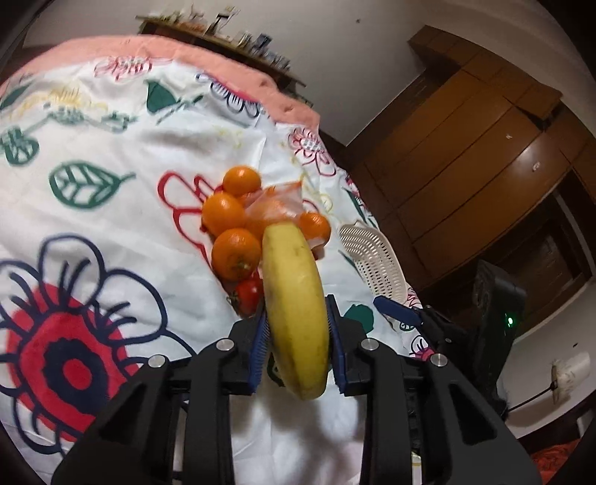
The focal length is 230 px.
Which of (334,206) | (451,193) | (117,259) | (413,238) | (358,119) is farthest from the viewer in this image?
(358,119)

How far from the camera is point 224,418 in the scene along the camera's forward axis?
0.162 feet

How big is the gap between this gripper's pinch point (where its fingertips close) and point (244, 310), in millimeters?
50

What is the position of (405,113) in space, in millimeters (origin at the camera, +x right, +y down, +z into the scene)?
(1569, -1885, 2629)

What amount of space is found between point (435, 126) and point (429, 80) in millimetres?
1513

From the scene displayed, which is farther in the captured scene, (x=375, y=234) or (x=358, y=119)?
(x=358, y=119)

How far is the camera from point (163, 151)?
0.194 meters

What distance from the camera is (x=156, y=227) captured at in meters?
0.139

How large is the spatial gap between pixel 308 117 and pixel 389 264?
117.1 centimetres

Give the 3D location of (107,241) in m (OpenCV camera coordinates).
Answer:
(-0.116, -0.002, 0.106)

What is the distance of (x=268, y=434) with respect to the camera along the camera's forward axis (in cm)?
10.4

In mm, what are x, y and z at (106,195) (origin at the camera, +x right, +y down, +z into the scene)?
(-130, -34, 115)

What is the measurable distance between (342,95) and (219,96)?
10.052 feet

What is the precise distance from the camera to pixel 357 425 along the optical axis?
0.135 metres

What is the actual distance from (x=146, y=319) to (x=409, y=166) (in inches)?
91.34

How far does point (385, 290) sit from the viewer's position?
0.446 meters

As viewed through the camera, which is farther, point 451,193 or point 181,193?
point 451,193

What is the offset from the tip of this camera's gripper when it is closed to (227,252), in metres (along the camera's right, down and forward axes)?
(-0.048, -0.029, 0.027)

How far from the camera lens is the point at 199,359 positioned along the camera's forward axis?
0.221 ft

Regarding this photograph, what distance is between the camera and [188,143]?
0.723ft

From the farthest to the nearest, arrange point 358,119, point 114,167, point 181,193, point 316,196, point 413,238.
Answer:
point 358,119, point 413,238, point 316,196, point 181,193, point 114,167

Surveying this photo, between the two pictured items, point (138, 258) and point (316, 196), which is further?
point (316, 196)

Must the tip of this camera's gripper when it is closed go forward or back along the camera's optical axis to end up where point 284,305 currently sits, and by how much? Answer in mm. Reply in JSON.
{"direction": "back", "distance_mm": 39}

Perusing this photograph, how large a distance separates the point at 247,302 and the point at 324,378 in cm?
8.6

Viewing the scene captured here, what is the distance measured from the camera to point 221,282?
0.164m

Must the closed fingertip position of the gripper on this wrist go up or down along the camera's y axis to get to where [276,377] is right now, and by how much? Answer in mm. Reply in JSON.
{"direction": "down", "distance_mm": 60}

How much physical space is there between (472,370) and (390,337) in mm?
110
